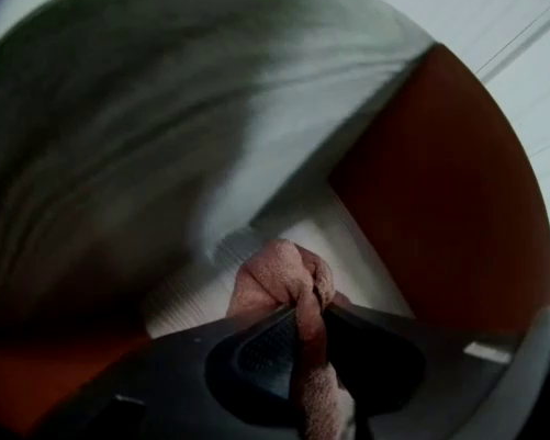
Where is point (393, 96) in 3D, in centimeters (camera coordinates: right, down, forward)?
(5.7, -6.4, 5.9)

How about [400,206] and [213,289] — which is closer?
[400,206]

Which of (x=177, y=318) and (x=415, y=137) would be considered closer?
(x=415, y=137)

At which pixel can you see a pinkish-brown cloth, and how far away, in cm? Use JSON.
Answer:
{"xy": [278, 275], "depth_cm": 10.0}

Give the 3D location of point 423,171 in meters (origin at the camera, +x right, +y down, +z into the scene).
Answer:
(0.079, -0.027, 0.066)

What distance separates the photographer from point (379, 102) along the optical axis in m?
0.06

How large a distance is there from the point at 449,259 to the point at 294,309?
10.6 cm

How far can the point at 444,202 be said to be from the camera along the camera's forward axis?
0.06m

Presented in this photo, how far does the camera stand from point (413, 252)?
9.7cm

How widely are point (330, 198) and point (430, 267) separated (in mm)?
103

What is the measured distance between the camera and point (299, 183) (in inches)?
4.44

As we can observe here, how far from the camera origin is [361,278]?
0.13 m

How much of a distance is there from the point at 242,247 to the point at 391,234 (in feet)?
0.39

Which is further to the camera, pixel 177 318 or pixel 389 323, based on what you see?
pixel 177 318

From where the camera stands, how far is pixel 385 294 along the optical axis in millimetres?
128

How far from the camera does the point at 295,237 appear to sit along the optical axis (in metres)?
0.14

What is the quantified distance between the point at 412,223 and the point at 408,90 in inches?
3.21

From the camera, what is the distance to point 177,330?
10.6 cm
